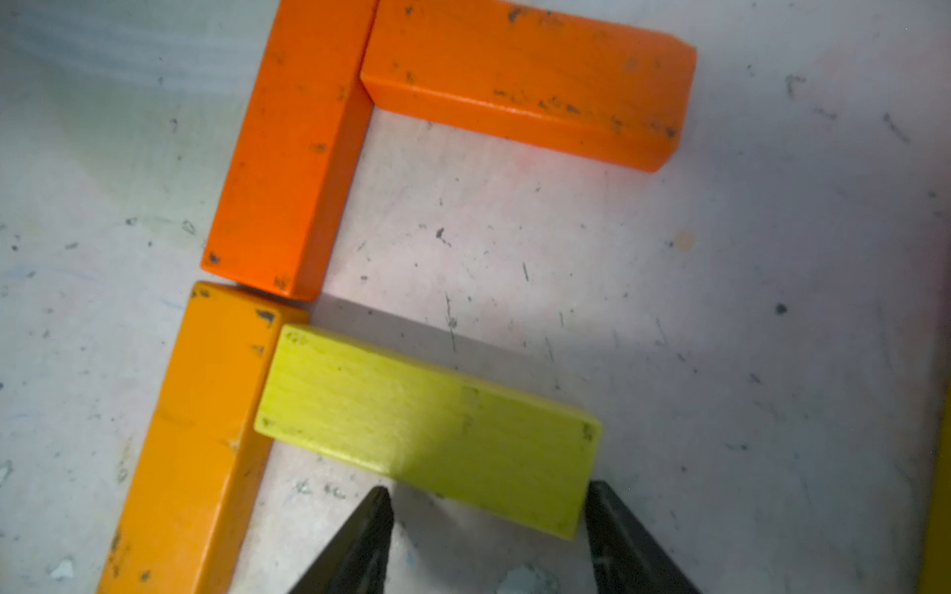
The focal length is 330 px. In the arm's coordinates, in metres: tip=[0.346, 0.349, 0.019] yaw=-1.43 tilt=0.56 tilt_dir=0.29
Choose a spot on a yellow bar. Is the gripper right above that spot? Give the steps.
Yellow bar: at (427, 426)
Spot straight below the gripper: (482, 498)
Error right in the image ≈ -0.014 m
Error up in the image ≈ 0.021 m
Image right, in the arm's axes = (cos(yaw), sin(yaw)) = (cos(-1.43), sin(-1.43)) = (0.140, -0.990)
Image up, in the arm's axes = (-sin(yaw), cos(yaw)) = (0.990, 0.140)
Move = error right × image right + error up × image up = -0.014 × (0.140, -0.990) + 0.021 × (0.990, 0.140) = (0.019, 0.017) m
Target = tip + move = (0.346, 0.349) + (0.019, 0.017) = (0.365, 0.366) m
Distance to move = √(0.019² + 0.017²) = 0.025 m
Lined up (within 0.02 m)? 0.025 ≥ 0.02, so no
